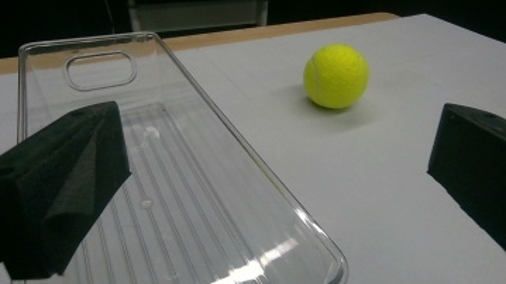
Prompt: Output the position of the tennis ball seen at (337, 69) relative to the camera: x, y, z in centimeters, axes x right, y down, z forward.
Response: [7.1, -6.1, 29.4]

